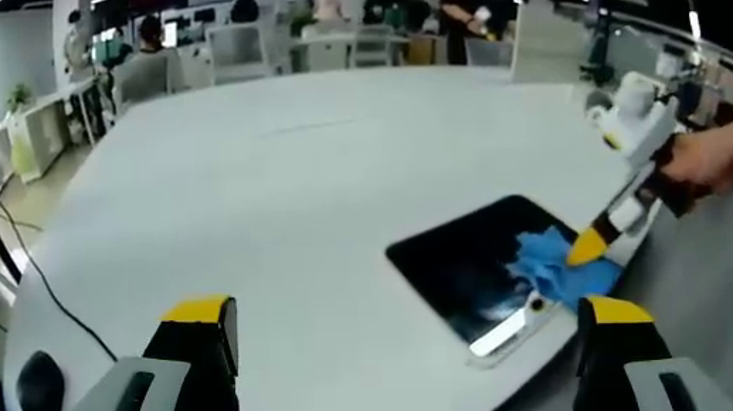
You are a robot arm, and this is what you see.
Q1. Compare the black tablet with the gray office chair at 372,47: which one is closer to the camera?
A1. The black tablet

